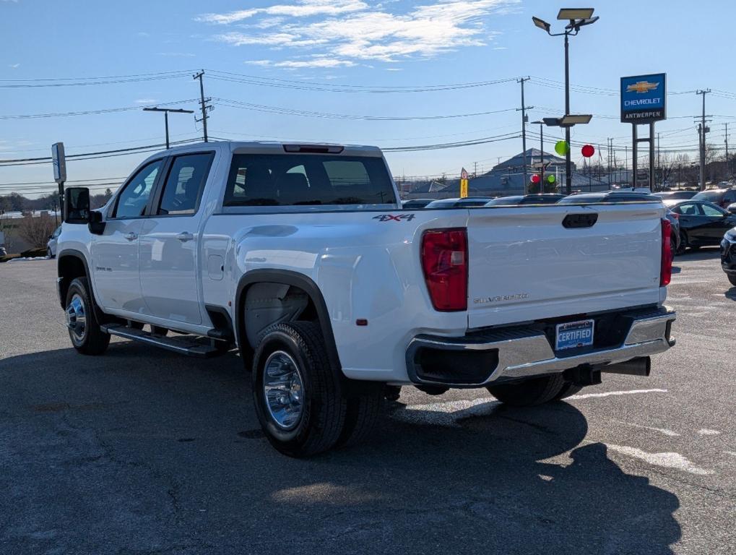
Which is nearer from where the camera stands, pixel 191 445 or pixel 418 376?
pixel 418 376

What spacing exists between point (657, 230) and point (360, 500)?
262cm

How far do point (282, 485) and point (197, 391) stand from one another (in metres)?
2.61

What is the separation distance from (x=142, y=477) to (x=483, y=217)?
245 centimetres

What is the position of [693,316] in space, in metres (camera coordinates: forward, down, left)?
(10.70, 0.50, -4.23)

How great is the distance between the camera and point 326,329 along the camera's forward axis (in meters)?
4.80

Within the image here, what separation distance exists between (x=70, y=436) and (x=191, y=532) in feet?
6.81

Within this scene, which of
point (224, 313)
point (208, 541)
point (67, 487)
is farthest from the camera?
point (224, 313)

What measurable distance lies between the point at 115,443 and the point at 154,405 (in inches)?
42.6

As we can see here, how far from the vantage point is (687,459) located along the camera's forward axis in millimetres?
4918

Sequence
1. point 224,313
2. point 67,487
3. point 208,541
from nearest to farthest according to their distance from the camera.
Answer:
point 208,541 → point 67,487 → point 224,313

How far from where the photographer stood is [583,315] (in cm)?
493

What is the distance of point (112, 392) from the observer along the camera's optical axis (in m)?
6.99

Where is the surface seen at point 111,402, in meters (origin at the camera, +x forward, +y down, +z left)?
(6.64, 1.01, 2.07)

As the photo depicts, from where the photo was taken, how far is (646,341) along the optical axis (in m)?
5.12

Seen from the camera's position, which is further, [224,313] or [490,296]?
[224,313]

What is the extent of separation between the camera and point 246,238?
5562mm

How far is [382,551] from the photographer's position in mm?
3670

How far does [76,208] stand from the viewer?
7.91 m

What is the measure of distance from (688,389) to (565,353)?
7.93 ft

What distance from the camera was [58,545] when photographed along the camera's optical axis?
3.81 metres

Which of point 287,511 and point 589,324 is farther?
point 589,324

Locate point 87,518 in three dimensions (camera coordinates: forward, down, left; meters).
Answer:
(4.13, 1.21, 1.41)
